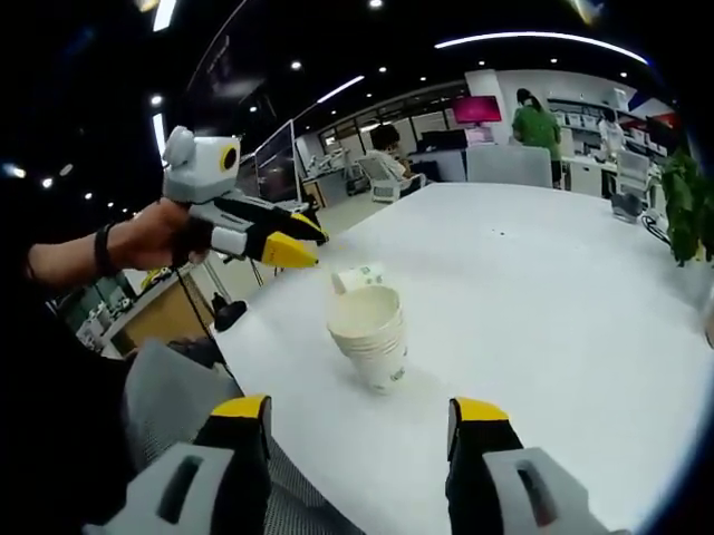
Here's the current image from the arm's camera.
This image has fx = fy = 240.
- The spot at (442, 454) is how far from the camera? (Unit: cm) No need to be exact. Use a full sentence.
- The distance between the lens and the spot at (442, 454) is 17 cm.
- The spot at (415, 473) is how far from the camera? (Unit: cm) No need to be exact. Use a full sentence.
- The distance between the lens and the spot at (415, 473) is 17 cm.
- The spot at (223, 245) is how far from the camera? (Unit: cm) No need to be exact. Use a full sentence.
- The distance between the lens and the spot at (223, 245) is 18 cm.
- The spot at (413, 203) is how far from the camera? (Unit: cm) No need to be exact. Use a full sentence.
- The distance between the lens and the spot at (413, 203) is 90 cm.
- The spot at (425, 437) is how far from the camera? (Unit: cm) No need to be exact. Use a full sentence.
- The distance between the lens and the spot at (425, 437) is 20 cm.
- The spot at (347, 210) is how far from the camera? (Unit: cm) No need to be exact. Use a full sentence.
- The distance between the lens and the spot at (347, 210) is 400 cm.
